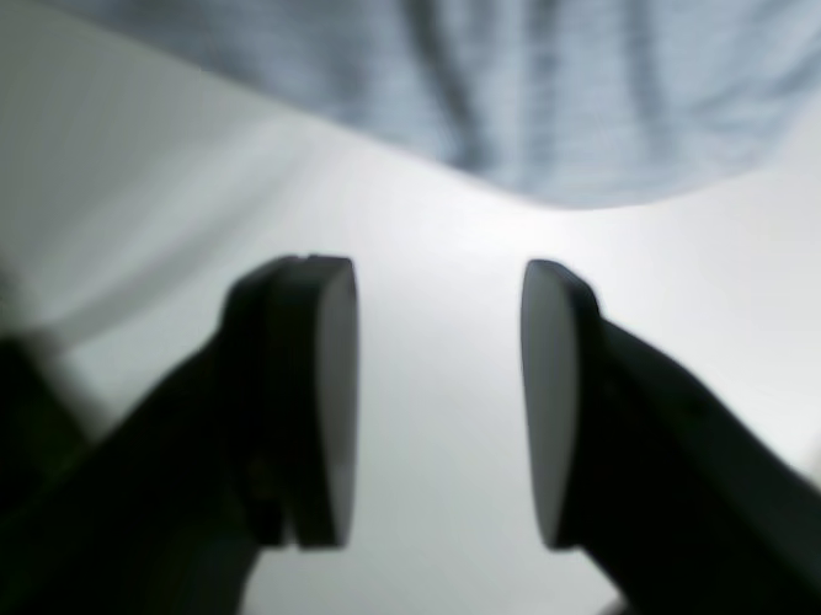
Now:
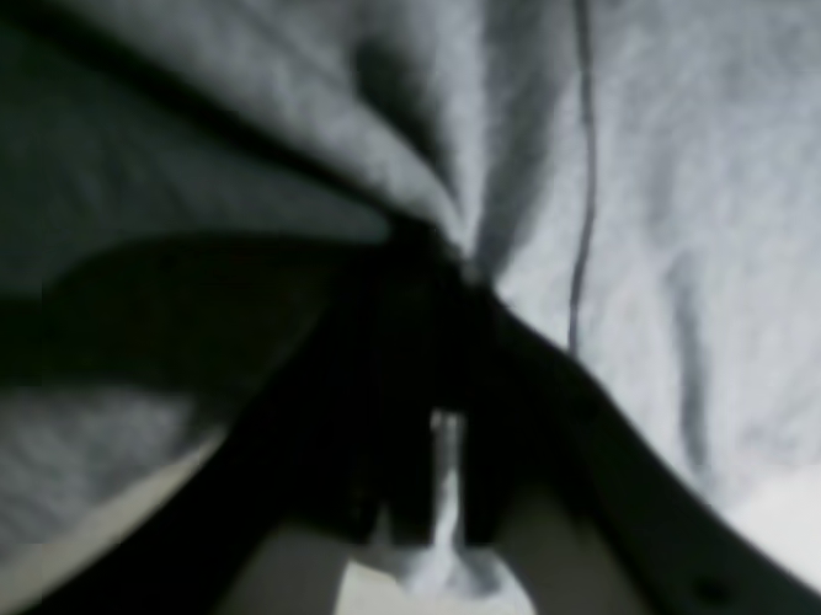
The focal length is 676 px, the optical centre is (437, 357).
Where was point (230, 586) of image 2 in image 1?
on the gripper
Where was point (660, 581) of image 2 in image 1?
on the gripper
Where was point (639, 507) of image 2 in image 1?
on the gripper
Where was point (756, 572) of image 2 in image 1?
on the gripper
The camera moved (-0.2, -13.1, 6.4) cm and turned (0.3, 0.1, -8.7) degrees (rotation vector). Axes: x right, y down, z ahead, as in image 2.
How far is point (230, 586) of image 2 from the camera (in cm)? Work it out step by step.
In image 1: it moves with the camera, so can't triangulate
Estimated depth ~ 6.0 cm
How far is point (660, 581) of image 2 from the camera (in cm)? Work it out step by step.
In image 1: it moves with the camera, so can't triangulate
Estimated depth ~ 5.8 cm
